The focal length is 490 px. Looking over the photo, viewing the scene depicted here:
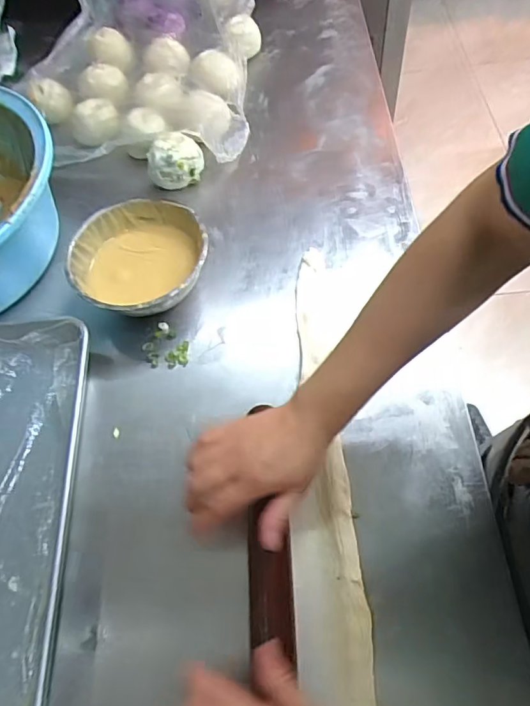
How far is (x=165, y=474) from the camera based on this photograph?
0.536 m

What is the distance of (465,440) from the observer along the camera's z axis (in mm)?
508

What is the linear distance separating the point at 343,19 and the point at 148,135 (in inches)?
19.43

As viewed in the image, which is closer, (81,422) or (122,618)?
(122,618)

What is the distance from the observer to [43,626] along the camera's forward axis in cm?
45.8

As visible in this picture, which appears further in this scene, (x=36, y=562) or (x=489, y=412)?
(x=489, y=412)

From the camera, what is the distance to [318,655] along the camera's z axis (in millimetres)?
421

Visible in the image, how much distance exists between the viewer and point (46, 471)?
0.533m

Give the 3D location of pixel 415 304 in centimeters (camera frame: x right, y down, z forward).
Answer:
(11.7, -3.8, 38.2)

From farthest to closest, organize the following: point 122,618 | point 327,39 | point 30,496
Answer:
1. point 327,39
2. point 30,496
3. point 122,618

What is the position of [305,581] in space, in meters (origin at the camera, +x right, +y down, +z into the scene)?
(0.038, 0.212, 0.456)

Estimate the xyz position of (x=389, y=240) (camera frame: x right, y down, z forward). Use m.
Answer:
(0.163, -0.146, 0.639)

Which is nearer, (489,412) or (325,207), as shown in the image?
(325,207)

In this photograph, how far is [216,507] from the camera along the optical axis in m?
0.419

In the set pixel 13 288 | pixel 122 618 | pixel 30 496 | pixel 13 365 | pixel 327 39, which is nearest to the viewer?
pixel 122 618

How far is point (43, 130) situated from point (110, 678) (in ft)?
2.043

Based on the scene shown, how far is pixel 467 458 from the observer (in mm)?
498

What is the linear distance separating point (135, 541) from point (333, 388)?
262 millimetres

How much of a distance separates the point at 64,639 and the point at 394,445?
365 mm

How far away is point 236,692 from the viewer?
0.344 metres

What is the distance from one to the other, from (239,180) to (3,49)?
2.121ft

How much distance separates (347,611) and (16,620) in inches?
12.31

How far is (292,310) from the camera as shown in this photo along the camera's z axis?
0.605 meters
